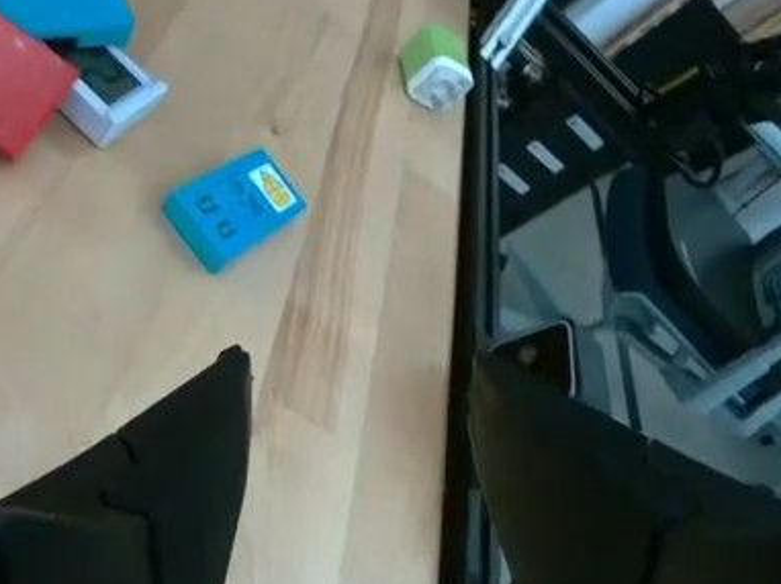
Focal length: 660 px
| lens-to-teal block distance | 250 mm |
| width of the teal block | 34 mm |
